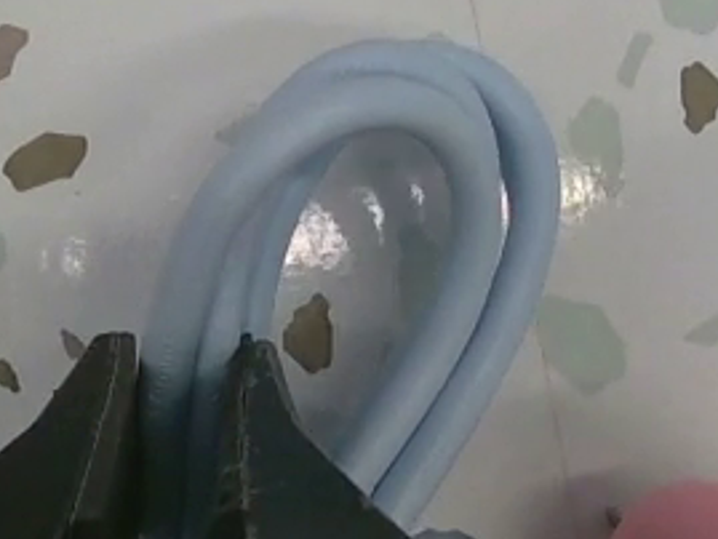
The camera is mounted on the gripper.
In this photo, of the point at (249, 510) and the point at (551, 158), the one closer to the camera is the point at (249, 510).
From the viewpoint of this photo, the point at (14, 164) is 0.164 m away.
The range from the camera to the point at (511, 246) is 0.158 m.
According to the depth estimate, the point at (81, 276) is 0.166 m from the camera.
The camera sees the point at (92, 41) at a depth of 0.168 m.
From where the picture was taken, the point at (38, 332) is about 0.164 m away.
